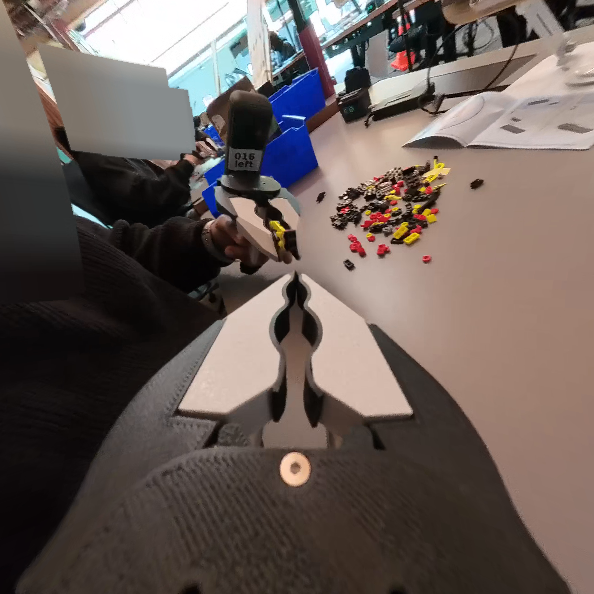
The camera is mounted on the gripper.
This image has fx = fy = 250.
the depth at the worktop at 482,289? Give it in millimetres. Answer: Maybe 219 mm.
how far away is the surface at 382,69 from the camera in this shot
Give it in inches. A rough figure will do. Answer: The camera is 106 in from the surface at 382,69.
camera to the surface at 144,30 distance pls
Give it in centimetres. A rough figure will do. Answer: Estimated at 417 cm.
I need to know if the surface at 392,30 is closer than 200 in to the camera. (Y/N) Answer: Y.
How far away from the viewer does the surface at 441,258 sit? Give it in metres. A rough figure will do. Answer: I'd estimate 0.26 m.
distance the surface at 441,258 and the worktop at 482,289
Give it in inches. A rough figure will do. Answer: approx 2 in
